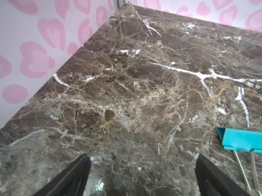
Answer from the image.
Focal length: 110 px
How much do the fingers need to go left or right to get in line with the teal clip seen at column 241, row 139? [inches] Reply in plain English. 5.0 inches right to line up with the teal clip seen at column 241, row 139.
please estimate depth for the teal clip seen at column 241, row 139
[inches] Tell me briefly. 5.5 inches from the camera.
